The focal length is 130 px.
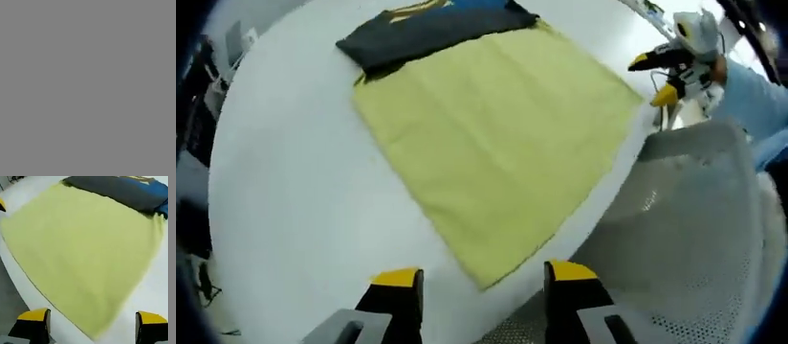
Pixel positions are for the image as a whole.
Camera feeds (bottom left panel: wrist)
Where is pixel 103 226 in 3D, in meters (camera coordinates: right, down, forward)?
(0.035, -0.061, 0.217)

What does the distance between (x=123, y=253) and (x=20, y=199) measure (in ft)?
1.281

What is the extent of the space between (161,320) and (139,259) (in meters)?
0.107

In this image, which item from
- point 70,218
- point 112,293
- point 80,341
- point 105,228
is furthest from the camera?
point 70,218

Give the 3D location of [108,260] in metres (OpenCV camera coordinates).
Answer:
(0.035, 0.001, 0.179)

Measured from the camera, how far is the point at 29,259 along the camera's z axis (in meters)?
0.207

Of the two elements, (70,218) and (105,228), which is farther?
(70,218)

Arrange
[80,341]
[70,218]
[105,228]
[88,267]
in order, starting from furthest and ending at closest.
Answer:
[70,218] → [105,228] → [88,267] → [80,341]

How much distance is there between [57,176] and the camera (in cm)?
41.2

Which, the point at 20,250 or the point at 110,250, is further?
the point at 20,250

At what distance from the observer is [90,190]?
0.292 metres

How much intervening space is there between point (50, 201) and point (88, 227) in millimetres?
159

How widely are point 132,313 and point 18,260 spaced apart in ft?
0.677

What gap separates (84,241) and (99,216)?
67 mm

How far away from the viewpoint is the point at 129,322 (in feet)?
0.427

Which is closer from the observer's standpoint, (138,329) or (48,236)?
(138,329)

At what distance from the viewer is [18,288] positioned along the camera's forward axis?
0.182 metres

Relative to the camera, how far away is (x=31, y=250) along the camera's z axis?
21.8 centimetres

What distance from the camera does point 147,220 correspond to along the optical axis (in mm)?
208

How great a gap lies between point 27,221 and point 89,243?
17.9 centimetres

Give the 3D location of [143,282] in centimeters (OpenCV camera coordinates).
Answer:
(7.9, 3.0, 15.2)

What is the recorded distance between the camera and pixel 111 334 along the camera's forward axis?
12.7 centimetres

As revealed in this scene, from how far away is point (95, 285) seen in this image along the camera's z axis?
0.163 m
